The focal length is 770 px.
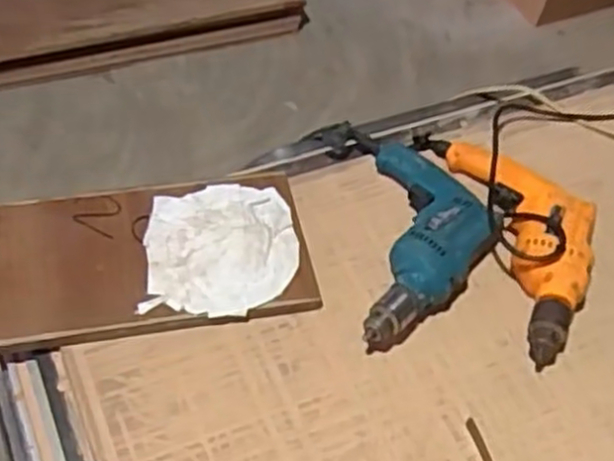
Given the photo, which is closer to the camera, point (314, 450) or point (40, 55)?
point (314, 450)

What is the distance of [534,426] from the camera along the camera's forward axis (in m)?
0.82

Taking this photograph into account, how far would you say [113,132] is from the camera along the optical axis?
2.00 metres

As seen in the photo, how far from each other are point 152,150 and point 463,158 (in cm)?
117.3

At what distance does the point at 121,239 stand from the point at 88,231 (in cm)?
4.0

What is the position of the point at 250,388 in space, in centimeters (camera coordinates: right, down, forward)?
(-6.1, 16.8, 81.2)

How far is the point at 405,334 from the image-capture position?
2.870ft

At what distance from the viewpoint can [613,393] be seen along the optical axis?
33.71 inches

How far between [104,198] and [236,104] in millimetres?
1132

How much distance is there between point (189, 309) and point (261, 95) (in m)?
1.25

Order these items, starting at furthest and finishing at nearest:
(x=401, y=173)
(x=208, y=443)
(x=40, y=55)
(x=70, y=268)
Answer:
(x=40, y=55) > (x=401, y=173) > (x=70, y=268) > (x=208, y=443)

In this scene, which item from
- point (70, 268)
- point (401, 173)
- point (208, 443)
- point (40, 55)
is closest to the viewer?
point (208, 443)

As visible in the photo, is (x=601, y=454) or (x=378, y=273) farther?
(x=378, y=273)

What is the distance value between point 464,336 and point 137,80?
1.50 meters

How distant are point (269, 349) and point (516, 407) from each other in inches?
10.72

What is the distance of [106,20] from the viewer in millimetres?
2024

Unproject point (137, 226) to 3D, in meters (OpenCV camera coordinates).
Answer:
(-0.202, -0.005, 0.906)

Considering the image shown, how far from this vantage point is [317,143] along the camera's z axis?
107.5 centimetres

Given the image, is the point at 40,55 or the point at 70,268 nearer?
the point at 70,268

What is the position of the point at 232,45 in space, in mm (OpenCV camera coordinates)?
(-207, -511, 2140)

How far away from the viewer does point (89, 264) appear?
86.7 cm

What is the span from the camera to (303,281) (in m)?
0.88

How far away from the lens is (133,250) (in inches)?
34.78
